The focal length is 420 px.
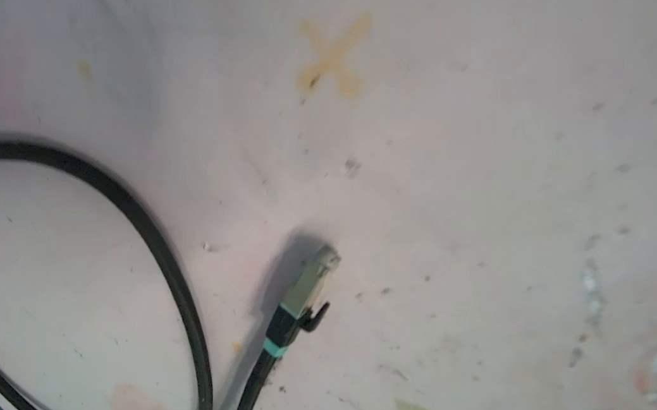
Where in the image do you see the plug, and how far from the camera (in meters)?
(309,276), 0.144 meters

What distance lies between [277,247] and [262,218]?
1.2cm

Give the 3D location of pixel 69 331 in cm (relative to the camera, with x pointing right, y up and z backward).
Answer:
(-13.2, -6.1, -19.2)

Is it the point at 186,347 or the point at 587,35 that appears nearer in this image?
the point at 587,35

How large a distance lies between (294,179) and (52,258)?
123mm

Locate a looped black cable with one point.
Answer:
(188,312)

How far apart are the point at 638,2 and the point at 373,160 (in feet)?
0.21

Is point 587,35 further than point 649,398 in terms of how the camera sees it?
No

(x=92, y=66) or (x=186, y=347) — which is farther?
(x=186, y=347)

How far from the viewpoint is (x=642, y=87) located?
0.12 metres

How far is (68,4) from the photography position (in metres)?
0.13

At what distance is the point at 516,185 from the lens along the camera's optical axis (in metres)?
0.13

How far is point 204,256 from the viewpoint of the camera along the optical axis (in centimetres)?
15.9

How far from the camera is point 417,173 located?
0.13 meters

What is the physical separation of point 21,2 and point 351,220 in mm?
131

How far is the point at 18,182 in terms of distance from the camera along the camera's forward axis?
15.8cm

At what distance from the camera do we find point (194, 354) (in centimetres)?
17.7

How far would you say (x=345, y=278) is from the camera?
0.504 ft

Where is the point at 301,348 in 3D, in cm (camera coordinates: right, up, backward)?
(-1.2, -5.4, -17.0)
